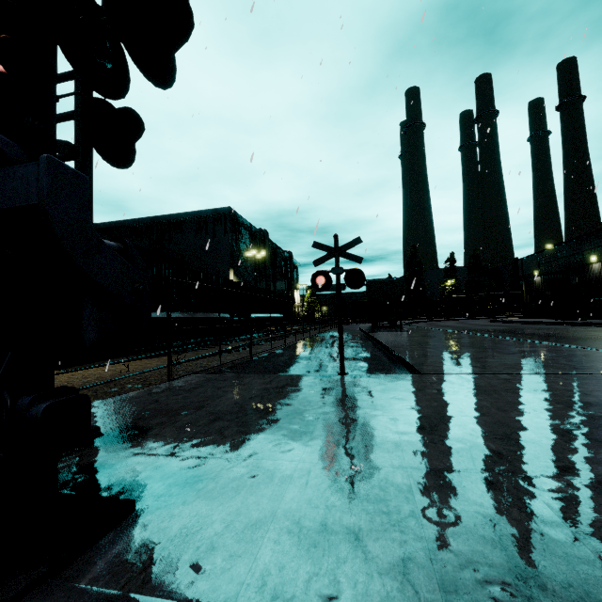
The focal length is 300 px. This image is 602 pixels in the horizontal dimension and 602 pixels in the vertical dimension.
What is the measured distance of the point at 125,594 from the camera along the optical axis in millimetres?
1259

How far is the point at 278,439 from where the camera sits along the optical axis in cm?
288

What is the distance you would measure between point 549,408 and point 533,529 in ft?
8.21

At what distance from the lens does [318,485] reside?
2.06 meters

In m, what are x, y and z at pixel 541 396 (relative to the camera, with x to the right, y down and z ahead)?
(3.16, 1.26, 3.96)

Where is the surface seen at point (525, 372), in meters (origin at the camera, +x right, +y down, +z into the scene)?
(4.11, 1.30, 5.52)

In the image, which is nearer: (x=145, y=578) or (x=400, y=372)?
(x=145, y=578)

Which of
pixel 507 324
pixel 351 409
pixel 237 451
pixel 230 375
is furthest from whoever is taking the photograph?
pixel 507 324

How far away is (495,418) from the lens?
10.6 feet

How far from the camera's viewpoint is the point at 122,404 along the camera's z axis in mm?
4379

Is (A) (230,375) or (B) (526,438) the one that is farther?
(A) (230,375)

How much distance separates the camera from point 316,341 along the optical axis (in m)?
16.8

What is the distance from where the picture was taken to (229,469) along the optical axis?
7.64 ft

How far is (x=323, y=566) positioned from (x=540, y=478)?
166 centimetres

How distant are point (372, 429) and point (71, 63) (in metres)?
3.99

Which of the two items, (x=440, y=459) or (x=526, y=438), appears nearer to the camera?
(x=440, y=459)

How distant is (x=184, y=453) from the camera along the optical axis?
8.69 feet

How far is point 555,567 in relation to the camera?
1.33m

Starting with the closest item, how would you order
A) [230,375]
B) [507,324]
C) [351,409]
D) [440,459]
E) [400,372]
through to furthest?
[440,459], [351,409], [230,375], [400,372], [507,324]

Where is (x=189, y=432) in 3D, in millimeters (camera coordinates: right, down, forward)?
(-1175, 1383, 3172)

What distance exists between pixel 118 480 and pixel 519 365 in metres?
7.08

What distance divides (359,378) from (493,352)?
200 inches

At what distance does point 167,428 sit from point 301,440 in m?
1.55
